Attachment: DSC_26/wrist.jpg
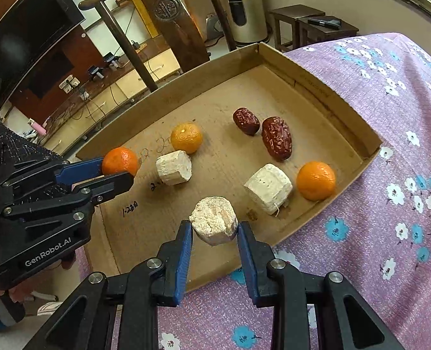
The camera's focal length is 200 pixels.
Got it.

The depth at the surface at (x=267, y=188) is 0.150 metres.
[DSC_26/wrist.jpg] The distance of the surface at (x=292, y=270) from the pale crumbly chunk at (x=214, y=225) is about 0.055 metres.
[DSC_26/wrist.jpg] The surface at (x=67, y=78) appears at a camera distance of 1.313 metres.
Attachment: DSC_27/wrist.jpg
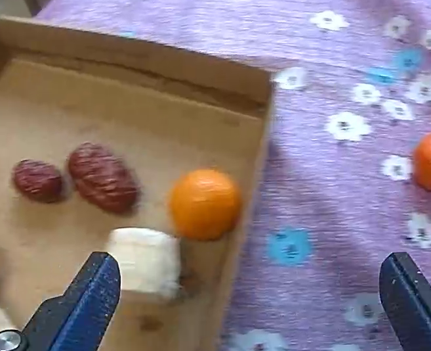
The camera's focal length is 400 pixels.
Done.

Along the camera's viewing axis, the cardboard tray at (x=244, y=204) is 0.196 metres out.
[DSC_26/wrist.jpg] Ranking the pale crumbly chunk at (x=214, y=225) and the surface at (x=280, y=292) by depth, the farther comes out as the pale crumbly chunk at (x=214, y=225).
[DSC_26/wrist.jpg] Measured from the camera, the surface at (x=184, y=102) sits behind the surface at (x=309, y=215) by 0.110 metres.
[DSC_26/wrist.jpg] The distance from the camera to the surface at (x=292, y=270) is 0.071 metres.
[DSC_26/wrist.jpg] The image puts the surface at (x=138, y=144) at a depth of 0.238 metres.
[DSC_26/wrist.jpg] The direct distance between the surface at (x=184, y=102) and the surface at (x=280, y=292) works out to 0.242 metres.
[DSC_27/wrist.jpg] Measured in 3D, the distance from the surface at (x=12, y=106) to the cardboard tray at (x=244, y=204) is 0.175 metres.
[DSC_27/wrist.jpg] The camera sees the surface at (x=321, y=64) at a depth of 0.266 metres.
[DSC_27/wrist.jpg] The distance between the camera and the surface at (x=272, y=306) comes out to 0.196 metres.
